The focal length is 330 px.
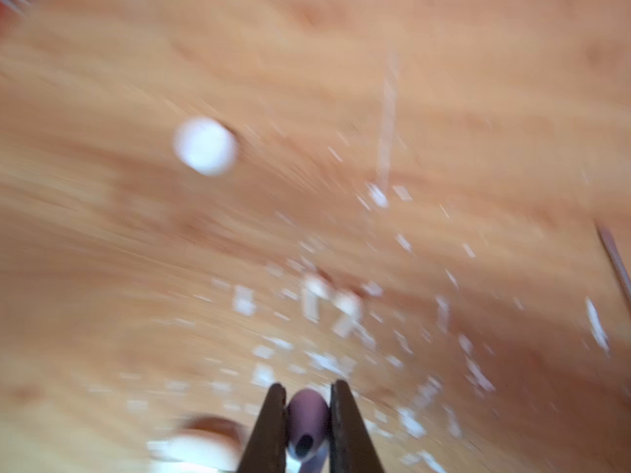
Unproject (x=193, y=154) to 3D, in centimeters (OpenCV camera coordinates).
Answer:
(-11.5, -7.3, 30.3)

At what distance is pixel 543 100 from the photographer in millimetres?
313

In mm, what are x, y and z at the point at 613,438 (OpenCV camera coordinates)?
(185, 116, 217)

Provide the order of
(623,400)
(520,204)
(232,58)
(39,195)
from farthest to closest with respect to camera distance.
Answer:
(232,58)
(39,195)
(520,204)
(623,400)

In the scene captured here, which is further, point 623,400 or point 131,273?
point 131,273

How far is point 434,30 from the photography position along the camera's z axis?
0.361 m

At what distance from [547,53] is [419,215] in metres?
0.228

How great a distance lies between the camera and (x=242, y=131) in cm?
33.2

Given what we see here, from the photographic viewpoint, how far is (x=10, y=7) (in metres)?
0.487

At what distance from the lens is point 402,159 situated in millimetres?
303

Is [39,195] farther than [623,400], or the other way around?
[39,195]

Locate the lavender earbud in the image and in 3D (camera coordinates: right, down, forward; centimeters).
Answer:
(308, 415), at (-0.2, 4.2, 8.7)

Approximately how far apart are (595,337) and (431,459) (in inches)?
5.50

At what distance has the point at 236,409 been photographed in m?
0.241

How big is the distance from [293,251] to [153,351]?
0.427 ft

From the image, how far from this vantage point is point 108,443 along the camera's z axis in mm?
240

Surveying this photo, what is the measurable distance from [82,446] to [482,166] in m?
0.376

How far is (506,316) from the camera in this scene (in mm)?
247
